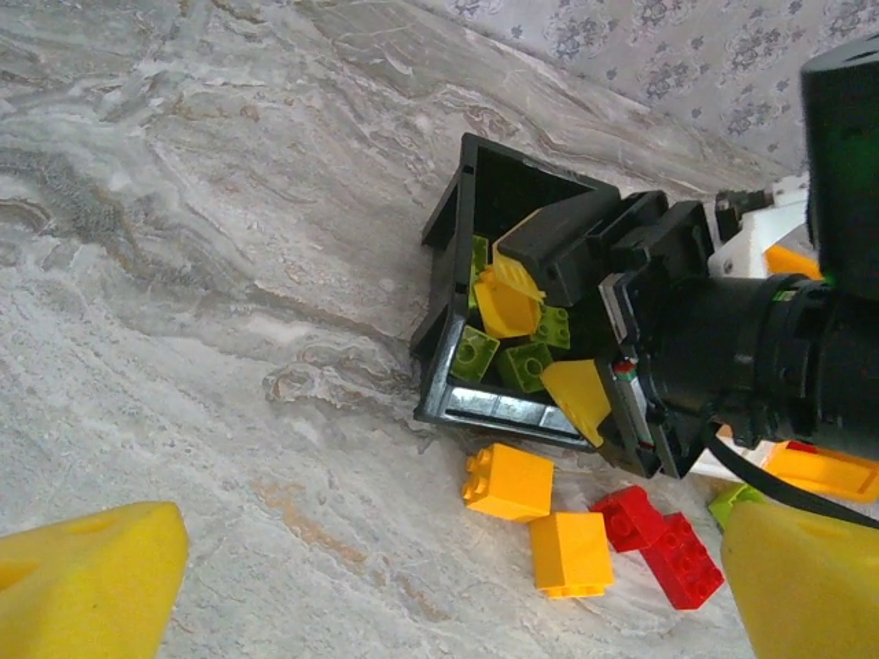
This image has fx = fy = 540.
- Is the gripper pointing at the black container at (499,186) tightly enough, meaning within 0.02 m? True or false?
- False.
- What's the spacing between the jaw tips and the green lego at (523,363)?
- 0.259 m.
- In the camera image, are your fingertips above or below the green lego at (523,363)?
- Below.
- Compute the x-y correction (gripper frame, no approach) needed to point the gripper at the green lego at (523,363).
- Right 0.046 m, down 0.097 m.
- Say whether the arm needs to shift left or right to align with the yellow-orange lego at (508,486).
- Right.
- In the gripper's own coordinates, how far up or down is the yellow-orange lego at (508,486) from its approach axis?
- Down 0.133 m.
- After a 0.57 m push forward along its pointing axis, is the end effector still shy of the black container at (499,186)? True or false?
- False.
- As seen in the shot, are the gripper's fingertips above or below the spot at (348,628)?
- Above.
